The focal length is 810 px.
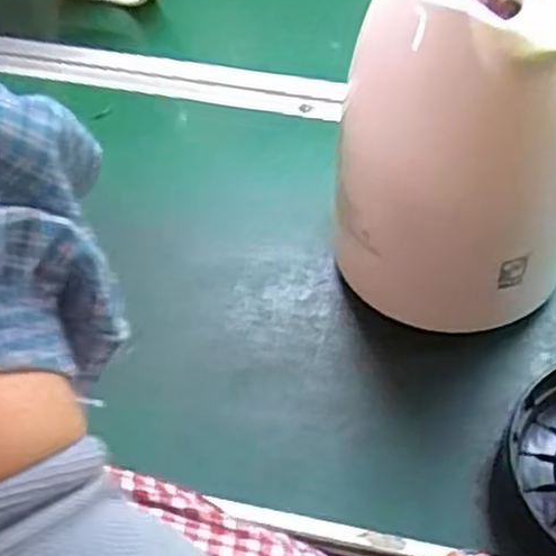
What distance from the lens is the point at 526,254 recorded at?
0.433m

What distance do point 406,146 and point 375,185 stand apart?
1.32 inches

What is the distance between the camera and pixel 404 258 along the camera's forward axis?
1.504 ft

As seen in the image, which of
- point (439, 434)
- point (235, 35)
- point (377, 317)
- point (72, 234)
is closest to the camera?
point (72, 234)

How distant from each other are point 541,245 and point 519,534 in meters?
0.155

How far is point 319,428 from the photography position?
18.06 inches

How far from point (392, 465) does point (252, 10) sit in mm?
535

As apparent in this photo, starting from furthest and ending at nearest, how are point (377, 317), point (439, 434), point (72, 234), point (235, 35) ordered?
point (235, 35)
point (377, 317)
point (439, 434)
point (72, 234)

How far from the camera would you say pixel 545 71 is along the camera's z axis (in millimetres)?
360

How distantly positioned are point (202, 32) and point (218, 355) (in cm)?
44.0

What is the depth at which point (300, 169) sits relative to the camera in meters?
0.603

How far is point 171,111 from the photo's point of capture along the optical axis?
2.145ft

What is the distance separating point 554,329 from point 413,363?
3.58 inches

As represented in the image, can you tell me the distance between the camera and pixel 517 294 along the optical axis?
1.492 ft

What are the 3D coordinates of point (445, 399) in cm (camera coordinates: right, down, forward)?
(9.9, 7.2, 46.8)

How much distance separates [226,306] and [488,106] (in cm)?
21.8

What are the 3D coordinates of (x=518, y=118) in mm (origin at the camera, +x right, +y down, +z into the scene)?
(114, -76, 380)

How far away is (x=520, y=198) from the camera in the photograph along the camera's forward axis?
0.405 meters

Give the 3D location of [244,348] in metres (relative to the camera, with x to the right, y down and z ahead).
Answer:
(-0.021, 0.044, 0.503)

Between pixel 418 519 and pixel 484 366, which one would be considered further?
pixel 484 366

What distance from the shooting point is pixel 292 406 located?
471 millimetres

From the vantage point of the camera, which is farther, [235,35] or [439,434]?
[235,35]
